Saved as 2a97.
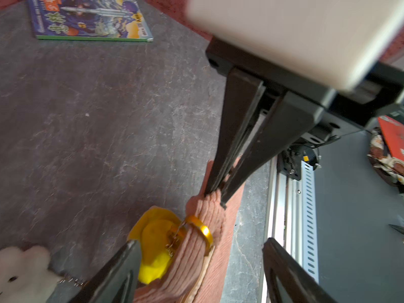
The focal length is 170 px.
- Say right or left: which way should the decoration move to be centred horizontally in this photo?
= right
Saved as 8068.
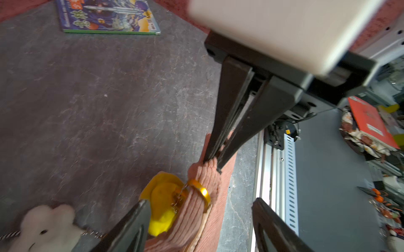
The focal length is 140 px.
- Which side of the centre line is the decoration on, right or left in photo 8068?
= left
